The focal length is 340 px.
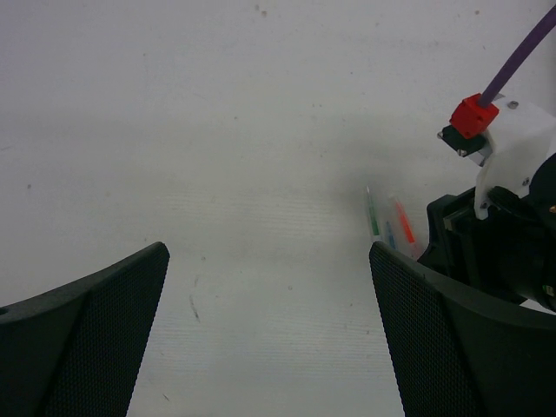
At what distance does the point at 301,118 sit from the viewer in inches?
14.49

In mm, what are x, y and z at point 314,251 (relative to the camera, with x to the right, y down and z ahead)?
(31, 41, 347)

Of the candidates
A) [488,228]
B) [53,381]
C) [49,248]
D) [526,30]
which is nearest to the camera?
[53,381]

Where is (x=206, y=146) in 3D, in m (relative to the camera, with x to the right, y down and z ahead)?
(-0.081, -0.068, 0.356)

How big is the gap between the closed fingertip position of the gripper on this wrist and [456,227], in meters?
0.15

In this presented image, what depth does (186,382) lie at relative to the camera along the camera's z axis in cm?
31.9

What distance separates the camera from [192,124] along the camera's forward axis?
0.36 m

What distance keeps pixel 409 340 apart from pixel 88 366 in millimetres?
94

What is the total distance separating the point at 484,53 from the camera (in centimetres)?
39.8

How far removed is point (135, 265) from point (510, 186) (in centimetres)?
23.0

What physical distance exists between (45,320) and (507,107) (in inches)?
10.22

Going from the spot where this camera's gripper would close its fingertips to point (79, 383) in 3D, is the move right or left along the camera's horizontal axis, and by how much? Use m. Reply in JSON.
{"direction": "left", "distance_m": 0.045}

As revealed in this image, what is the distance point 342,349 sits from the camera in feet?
1.10

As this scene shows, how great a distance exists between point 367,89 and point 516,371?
364 millimetres

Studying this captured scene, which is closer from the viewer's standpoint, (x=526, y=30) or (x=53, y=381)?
(x=53, y=381)

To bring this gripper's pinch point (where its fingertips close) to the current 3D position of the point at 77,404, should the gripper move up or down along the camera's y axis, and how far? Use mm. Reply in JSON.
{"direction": "down", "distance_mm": 25}

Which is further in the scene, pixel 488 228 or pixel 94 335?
pixel 488 228

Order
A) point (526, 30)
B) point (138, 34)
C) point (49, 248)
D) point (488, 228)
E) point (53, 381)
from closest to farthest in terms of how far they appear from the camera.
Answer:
point (53, 381), point (488, 228), point (49, 248), point (138, 34), point (526, 30)

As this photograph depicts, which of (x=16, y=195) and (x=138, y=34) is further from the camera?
(x=138, y=34)

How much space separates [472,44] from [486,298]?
418 millimetres

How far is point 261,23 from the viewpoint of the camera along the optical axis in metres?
0.38

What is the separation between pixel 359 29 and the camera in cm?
39.0

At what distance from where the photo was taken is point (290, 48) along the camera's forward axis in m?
0.38

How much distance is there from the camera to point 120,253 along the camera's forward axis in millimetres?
333

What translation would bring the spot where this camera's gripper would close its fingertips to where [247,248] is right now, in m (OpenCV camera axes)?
(-0.029, 0.014, 0.194)

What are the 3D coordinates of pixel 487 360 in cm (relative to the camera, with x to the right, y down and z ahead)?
(4.0, 2.9, 6.6)

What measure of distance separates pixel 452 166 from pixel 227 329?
0.971 ft
